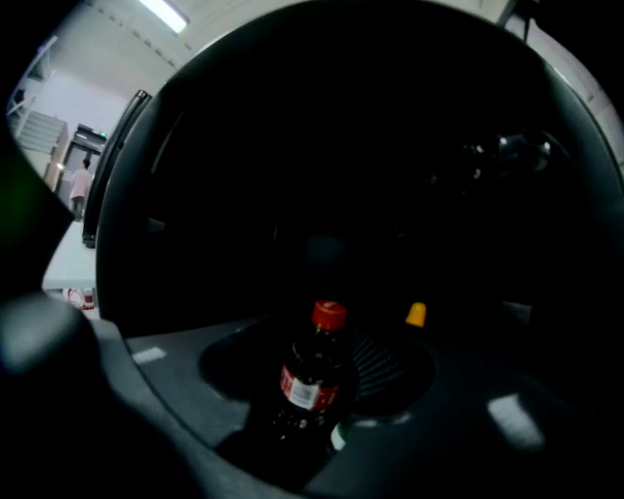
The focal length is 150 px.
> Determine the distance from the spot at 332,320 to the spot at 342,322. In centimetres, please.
1.3 centimetres
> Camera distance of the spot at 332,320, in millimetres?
111 millimetres
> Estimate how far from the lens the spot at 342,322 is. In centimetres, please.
11.7 centimetres
